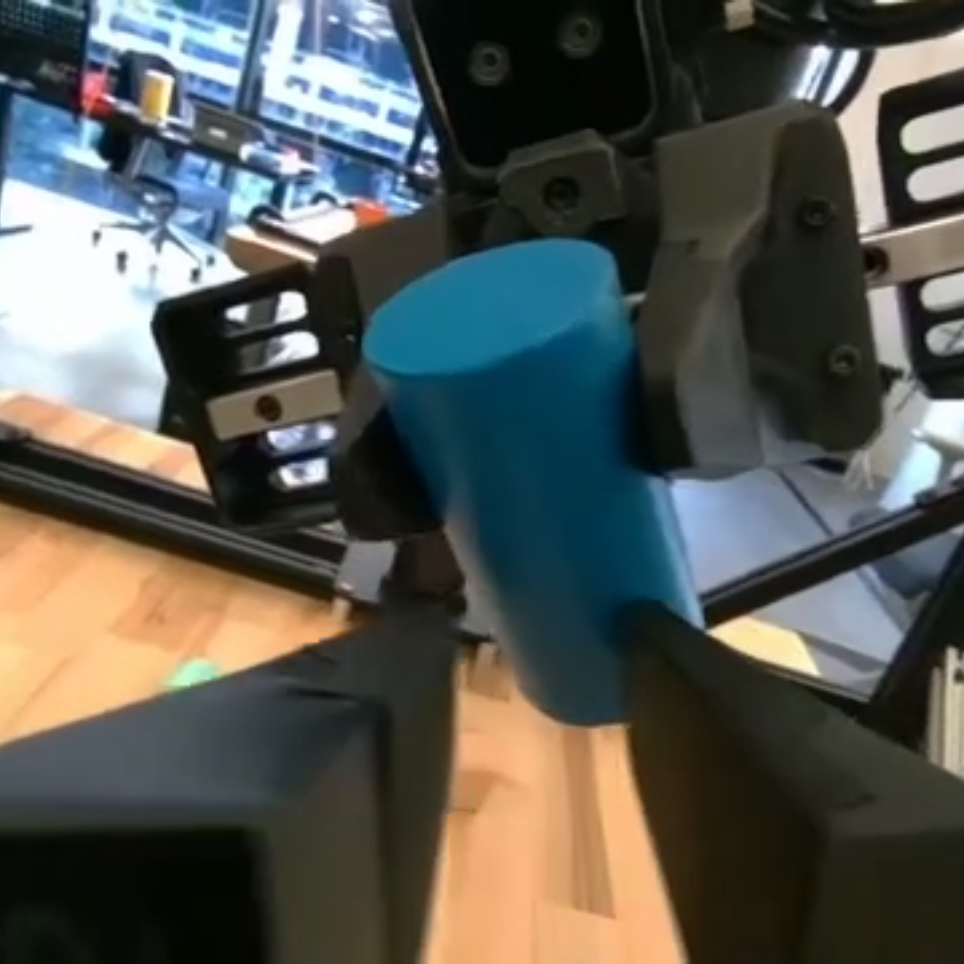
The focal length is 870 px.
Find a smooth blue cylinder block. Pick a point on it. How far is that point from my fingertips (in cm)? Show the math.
Where the fingertips would meet: at (536, 642), depth ≈ 11.0 cm
Smooth blue cylinder block: at (496, 346), depth ≈ 9.0 cm
Forward = object depth − fingertip depth = 9.0 − 11.0 = -2.0 cm
Right of the fingertips ≈ -0.6 cm
Down from the fingertips ≈ -3.4 cm
Total distance = √(forward² + right² + down²) = √((-2.0)² + (-0.6)² + (-3.4)²) = 4.0 cm
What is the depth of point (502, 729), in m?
0.55
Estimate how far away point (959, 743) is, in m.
0.59
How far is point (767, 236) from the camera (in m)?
0.14
